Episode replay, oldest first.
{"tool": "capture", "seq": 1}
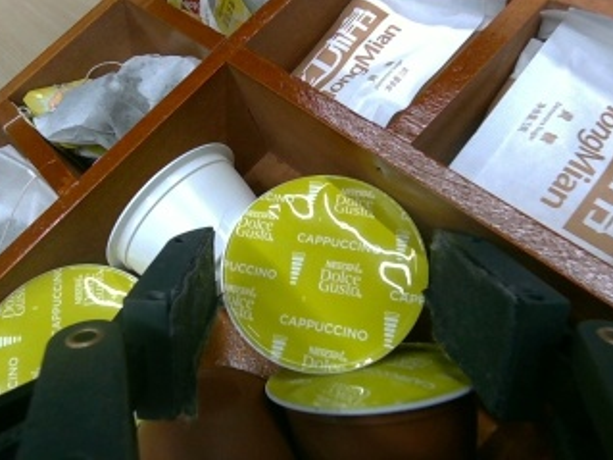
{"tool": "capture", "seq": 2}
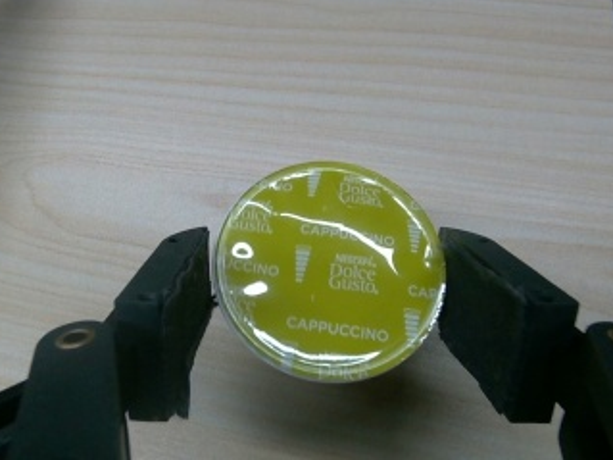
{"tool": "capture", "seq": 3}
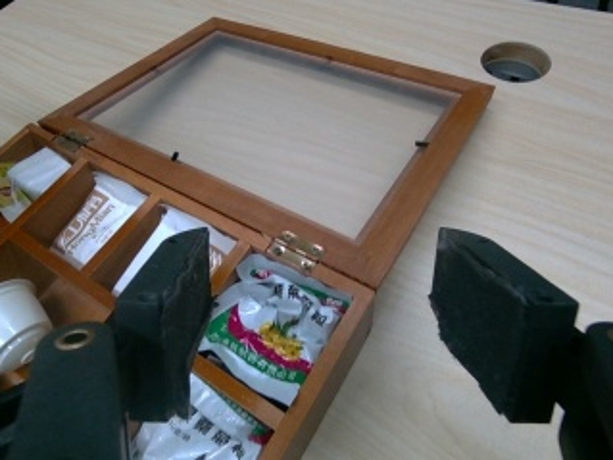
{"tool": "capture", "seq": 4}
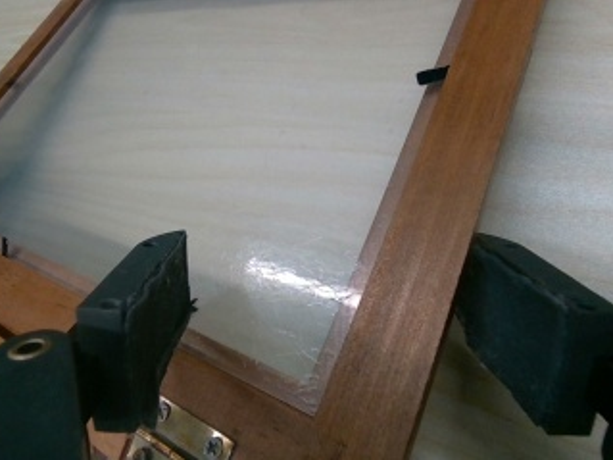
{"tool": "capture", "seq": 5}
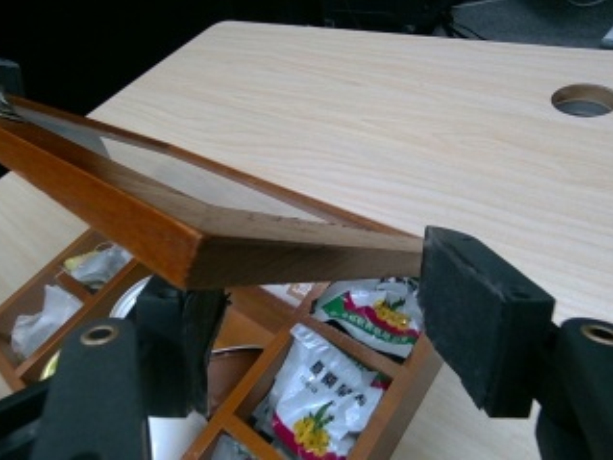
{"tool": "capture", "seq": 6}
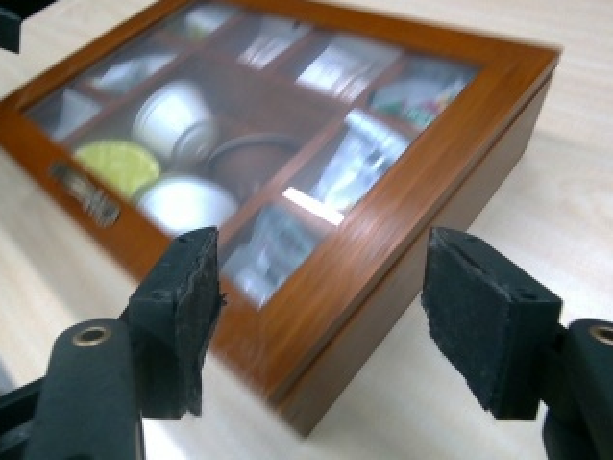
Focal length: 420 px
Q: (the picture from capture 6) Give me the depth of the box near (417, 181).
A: 160 mm.
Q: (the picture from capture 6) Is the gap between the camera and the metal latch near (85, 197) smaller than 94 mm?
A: No.
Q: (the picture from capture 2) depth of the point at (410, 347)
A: 79 mm.
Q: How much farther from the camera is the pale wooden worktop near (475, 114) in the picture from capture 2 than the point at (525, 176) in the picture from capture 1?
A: 48 mm.
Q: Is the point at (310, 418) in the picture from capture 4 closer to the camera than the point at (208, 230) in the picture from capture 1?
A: Yes.
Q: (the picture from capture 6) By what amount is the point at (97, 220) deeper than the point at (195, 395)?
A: 96 mm.
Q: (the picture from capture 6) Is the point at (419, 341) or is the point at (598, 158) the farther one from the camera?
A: The point at (598, 158).
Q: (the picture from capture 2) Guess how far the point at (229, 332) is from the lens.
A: 123 mm.
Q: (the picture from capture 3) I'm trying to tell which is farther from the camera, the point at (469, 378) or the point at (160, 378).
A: The point at (469, 378).
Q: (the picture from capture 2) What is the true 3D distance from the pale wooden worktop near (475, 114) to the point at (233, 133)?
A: 88 mm.
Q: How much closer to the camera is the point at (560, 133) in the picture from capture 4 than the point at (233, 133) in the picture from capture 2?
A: 28 mm.
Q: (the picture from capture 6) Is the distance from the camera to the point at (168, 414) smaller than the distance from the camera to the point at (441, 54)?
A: Yes.
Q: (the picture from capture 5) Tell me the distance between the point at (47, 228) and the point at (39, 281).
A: 151 mm.
